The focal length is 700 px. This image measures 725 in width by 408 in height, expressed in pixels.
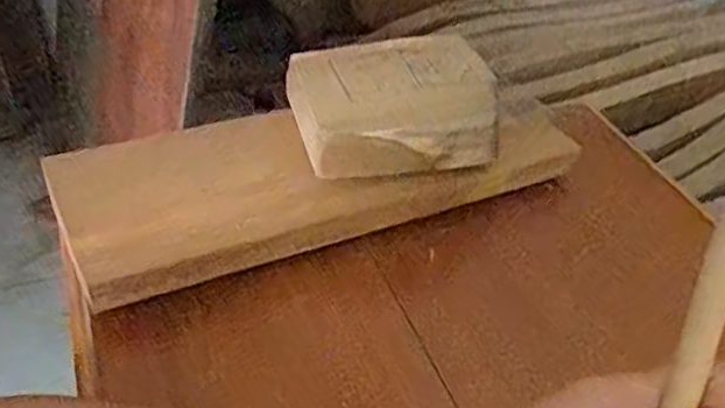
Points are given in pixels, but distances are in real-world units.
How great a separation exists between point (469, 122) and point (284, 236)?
15.0cm

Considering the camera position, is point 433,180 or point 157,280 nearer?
point 157,280

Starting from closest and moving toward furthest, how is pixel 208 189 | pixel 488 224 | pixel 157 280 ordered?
pixel 157 280 → pixel 208 189 → pixel 488 224

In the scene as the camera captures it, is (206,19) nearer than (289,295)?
No

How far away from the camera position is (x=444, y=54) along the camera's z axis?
55.3 cm

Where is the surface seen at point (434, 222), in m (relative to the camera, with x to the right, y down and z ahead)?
(0.054, 0.014, 0.527)

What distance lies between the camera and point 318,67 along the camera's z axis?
0.52 meters

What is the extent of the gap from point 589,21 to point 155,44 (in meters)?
0.76

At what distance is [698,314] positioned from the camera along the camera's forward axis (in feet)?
0.78

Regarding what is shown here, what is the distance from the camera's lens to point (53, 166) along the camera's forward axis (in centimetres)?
47.8

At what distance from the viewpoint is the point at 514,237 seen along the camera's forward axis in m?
0.54

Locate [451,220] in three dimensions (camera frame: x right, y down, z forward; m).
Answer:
(0.067, 0.013, 0.531)

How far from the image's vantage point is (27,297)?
572 millimetres

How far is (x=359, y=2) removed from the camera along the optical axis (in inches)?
41.86

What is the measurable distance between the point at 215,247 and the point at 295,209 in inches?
2.45

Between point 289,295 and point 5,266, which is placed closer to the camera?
point 289,295

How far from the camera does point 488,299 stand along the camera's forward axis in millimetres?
510

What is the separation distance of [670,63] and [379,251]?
0.69 metres

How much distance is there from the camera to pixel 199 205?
0.47 metres

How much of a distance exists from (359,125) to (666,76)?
0.67 metres

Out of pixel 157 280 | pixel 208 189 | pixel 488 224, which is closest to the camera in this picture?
pixel 157 280

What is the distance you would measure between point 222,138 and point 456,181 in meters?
0.17

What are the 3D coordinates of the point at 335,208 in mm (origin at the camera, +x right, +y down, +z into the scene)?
(-19, 3, 487)
